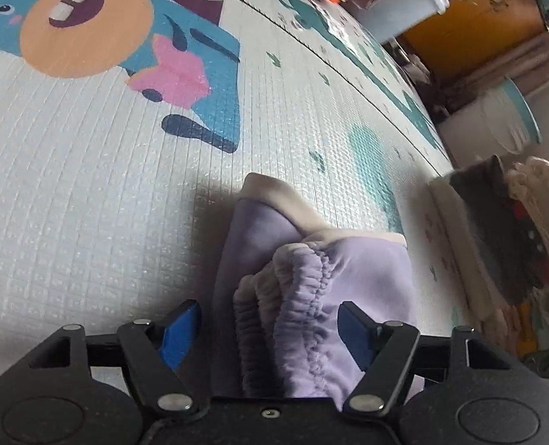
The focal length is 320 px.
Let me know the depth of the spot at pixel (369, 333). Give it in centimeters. 10.2 cm
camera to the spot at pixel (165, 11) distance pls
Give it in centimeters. 26.5 cm
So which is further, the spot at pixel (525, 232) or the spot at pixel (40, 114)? the spot at pixel (525, 232)
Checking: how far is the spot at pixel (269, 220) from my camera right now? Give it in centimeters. 17.9 cm
